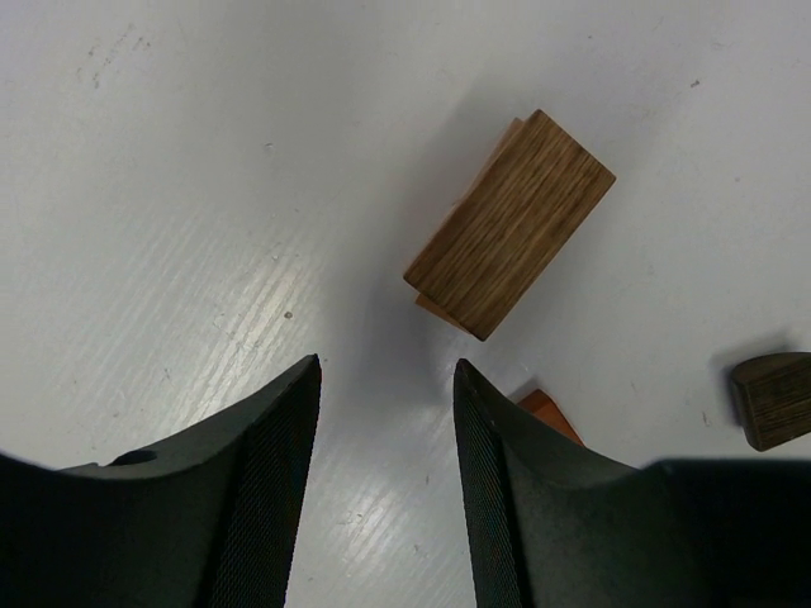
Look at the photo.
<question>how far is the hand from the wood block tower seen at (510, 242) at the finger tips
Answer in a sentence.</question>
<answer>It measures 2.0 inches.</answer>
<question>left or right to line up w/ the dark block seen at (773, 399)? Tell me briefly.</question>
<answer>Hmm, right.</answer>
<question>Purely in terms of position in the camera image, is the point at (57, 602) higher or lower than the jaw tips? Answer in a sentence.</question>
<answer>The point at (57, 602) is lower in the camera image.</answer>
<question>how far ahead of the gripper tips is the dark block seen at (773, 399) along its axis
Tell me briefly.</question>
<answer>0.5 inches ahead.</answer>
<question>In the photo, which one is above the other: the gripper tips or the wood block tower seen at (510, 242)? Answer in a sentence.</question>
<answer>The wood block tower seen at (510, 242) appears above the gripper tips in the photo.</answer>
